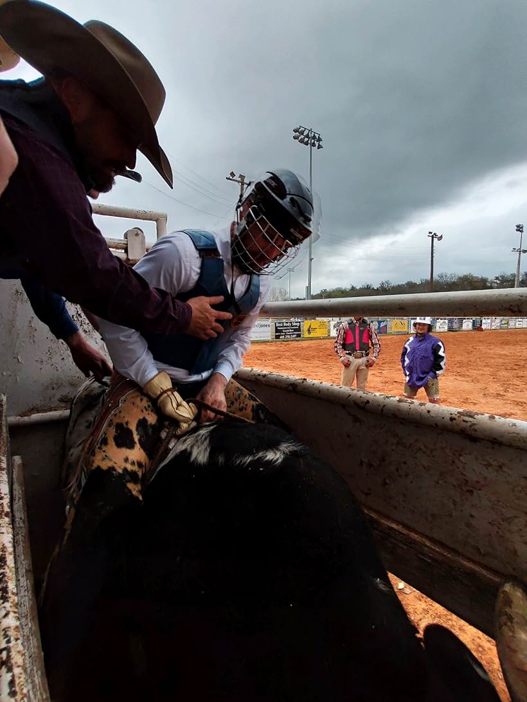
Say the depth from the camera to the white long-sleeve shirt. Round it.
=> It's 1.6 m away.
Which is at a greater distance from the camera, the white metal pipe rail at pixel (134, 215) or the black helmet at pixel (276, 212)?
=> The white metal pipe rail is the farther one.
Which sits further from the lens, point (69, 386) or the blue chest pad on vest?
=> Point (69, 386) sits farther back.
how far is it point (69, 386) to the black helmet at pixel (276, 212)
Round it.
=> It comes to 1.4 m.
